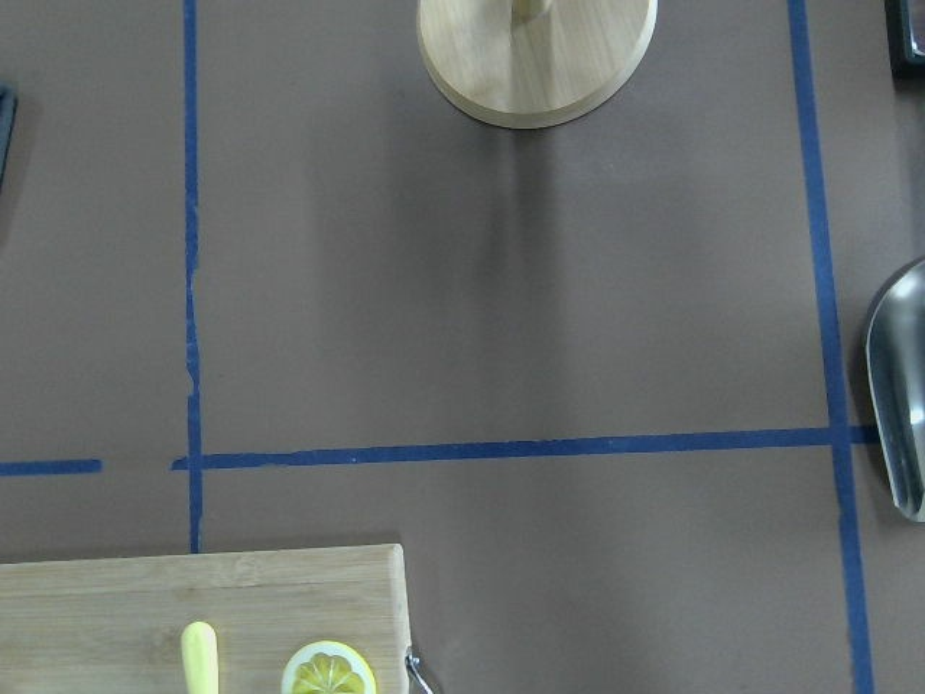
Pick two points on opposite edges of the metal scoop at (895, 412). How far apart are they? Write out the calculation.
Actual size ≈ 12.3 cm
Edge pixels: (895, 276), (895, 505)
Size in pixels = 505 − 276 = 229 px
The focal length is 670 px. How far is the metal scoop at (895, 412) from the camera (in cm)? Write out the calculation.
Depth = focal length × actual size / size in pixels = 670 × 12.3 / 229 = 36.0 cm
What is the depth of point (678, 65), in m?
0.412
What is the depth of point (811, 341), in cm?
38.5
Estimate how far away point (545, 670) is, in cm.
39.9
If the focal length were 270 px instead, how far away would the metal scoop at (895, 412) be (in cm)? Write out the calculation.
Depth = focal length × actual size / size in pixels = 270 × 12.3 / 229 = 14.5 cm
